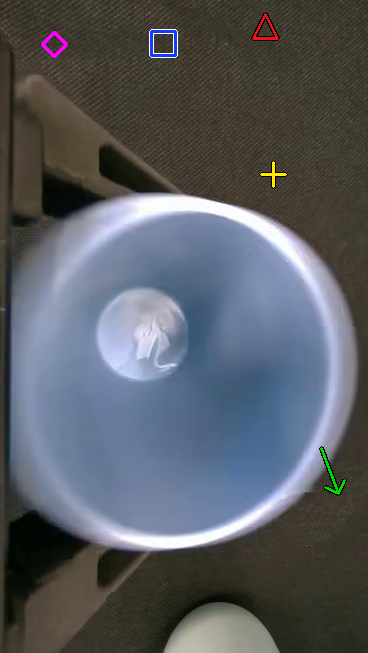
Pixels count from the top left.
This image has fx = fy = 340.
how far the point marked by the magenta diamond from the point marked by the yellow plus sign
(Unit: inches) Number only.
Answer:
4.9
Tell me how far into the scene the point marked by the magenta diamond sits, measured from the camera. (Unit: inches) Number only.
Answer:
6.1
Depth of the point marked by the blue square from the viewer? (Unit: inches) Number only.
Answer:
6.5
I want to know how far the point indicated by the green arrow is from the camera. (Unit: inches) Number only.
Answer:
7.9
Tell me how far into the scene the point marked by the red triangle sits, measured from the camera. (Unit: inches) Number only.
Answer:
7.0
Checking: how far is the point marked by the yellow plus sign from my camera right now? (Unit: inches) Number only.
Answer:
7.2
